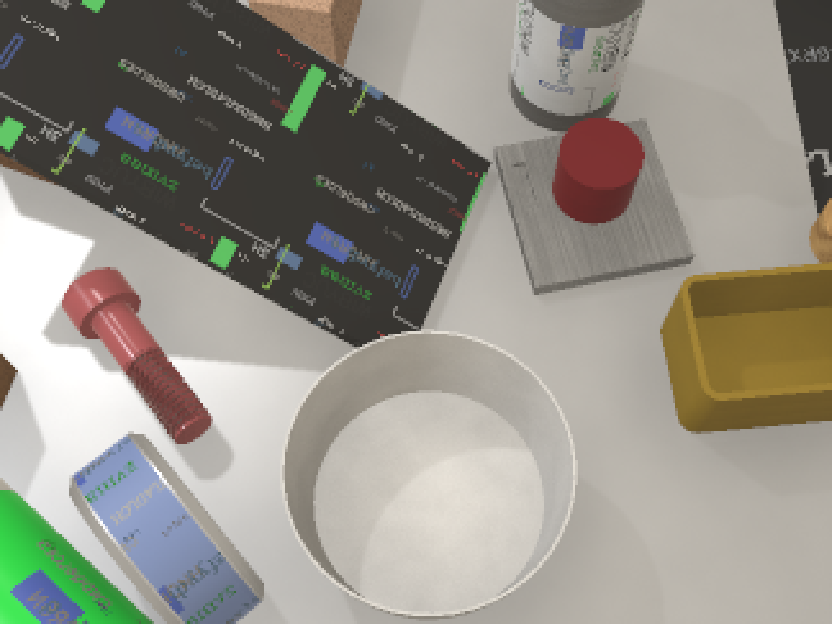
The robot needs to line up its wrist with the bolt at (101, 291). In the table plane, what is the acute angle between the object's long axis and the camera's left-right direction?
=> around 52 deg
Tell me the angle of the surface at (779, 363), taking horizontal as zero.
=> around 0 deg
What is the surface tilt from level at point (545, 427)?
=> around 83 deg
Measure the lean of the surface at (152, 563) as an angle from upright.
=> around 67 deg
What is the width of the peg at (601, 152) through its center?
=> around 0.039 m
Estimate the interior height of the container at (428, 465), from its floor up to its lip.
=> around 0.052 m
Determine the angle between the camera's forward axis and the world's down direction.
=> around 25 deg
